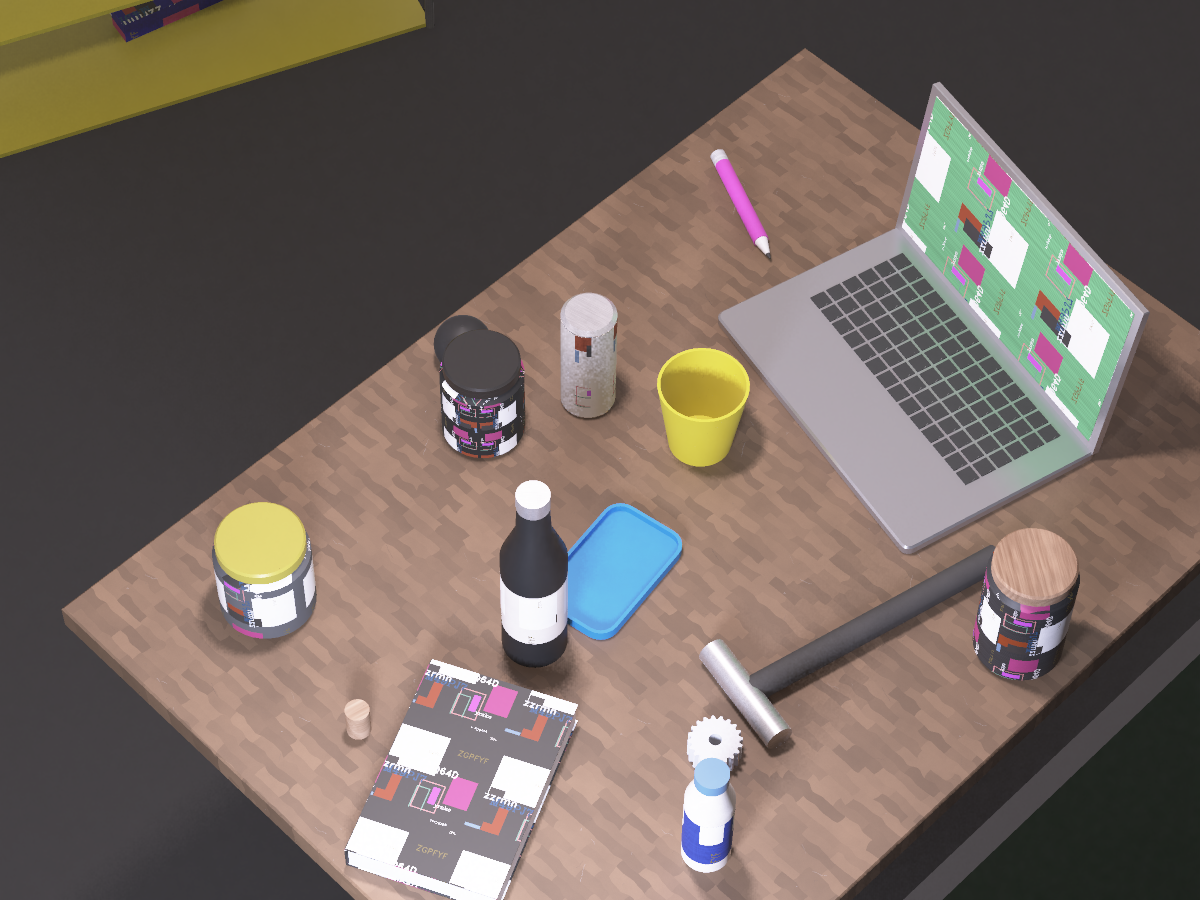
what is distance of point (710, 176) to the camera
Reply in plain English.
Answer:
Roughly 3.10 m.
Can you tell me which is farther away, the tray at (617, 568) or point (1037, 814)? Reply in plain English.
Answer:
The tray at (617, 568), I'd say.
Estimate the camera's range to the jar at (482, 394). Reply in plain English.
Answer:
I'd say 2.80 m.
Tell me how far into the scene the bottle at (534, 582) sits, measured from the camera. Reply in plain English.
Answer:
Around 2.64 m.
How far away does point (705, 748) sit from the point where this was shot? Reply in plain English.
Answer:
2.68 m.
